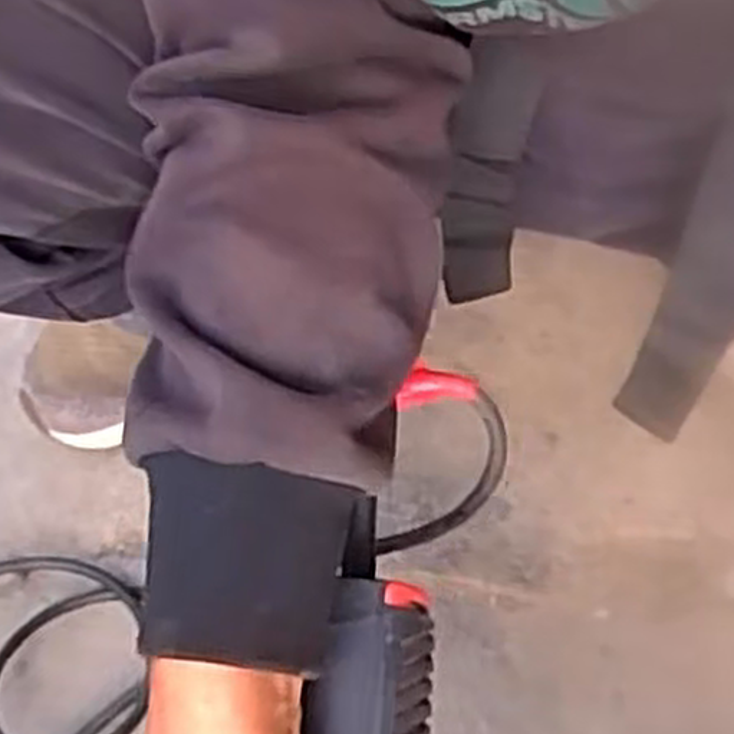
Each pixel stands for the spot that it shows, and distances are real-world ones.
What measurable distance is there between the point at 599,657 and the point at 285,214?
37.5 cm

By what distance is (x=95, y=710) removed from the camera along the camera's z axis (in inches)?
24.17

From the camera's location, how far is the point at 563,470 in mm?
677

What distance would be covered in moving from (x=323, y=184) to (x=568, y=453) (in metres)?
0.369

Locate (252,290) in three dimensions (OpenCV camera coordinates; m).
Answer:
(-0.035, -0.024, 0.346)

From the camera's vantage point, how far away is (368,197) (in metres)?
0.355

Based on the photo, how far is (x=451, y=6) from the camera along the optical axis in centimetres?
34.3

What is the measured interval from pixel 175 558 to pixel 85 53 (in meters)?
0.155

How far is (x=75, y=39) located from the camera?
1.122ft

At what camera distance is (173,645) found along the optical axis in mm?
326

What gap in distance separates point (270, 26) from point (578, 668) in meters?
0.414

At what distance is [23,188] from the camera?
357mm

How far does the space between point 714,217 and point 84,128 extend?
0.225 m

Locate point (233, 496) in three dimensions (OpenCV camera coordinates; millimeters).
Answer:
(-42, 39, 363)

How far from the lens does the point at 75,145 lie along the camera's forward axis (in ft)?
1.166

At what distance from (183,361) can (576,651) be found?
0.365m

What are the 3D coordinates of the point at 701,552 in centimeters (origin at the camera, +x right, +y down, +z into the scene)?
(17.7, 9.6, 62.6)

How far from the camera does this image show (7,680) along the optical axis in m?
0.615
